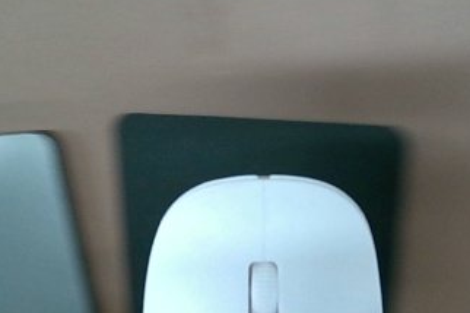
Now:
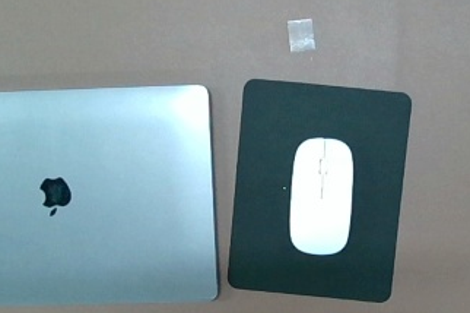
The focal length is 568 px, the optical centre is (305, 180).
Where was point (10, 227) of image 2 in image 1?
out of view
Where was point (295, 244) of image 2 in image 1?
out of view
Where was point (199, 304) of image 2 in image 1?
out of view
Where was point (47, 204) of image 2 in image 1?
out of view
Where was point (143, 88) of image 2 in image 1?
out of view
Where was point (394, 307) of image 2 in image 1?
out of view
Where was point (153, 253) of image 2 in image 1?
out of view
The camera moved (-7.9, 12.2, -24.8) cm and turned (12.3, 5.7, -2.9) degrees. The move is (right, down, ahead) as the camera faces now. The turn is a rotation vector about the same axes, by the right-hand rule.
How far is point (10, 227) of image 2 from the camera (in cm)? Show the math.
Match in image 1: out of view, so can't triangulate
Depth ≈ 55.6 cm
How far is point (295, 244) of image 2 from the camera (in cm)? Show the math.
Match in image 1: out of view, so can't triangulate
Depth ≈ 55.8 cm
